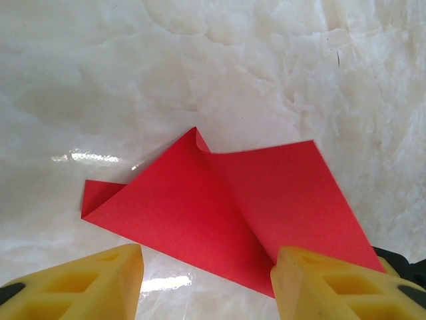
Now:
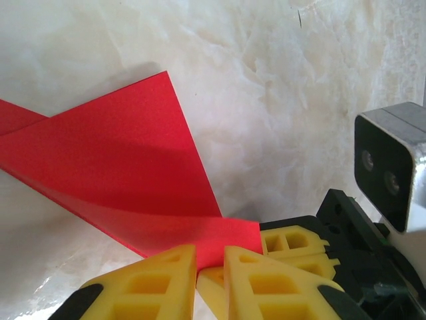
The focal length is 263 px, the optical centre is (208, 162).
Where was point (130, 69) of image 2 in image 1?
[196, 96]
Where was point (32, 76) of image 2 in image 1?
[134, 97]
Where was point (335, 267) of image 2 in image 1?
moved
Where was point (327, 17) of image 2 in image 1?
[366, 57]
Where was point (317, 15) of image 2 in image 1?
[355, 55]
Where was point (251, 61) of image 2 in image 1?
[290, 93]
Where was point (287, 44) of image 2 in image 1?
[325, 80]
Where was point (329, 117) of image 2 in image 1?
[361, 147]
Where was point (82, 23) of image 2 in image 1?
[169, 62]
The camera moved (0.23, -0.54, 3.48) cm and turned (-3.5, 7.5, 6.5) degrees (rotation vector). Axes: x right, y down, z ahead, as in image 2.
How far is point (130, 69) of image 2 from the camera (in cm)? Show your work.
In image 1: (196, 96)
Lens distortion: small
Corrected for the turn = (196, 96) rotated by (3.5, -7.5, -6.5) degrees = (152, 81)
Shift in x = 152 − 130 = 22 px
Pixels from centre = 152 − 208 = -56 px
Depth = (focal length × move right − pixels from centre × move ahead) ÷ shift = (263 × 0.23 − (-56) × 3.48) ÷ 22 = (60.49 − (-194.88)) ÷ 22 = 255.37 ÷ 22 = 11.6 cm
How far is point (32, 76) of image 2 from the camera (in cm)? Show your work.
In image 1: (134, 97)
Lens distortion: small
Corrected for the turn = (134, 97) rotated by (3.5, -7.5, -6.5) degrees = (85, 87)
Shift in x = 85 − 32 = 53 px
Pixels from centre = 85 − 208 = -123 px
Depth = (focal length × move right − pixels from centre × move ahead) ÷ shift = (263 × 0.23 − (-123) × 3.48) ÷ 53 = (60.49 − (-428.04)) ÷ 53 = 488.53 ÷ 53 = 9.2 cm
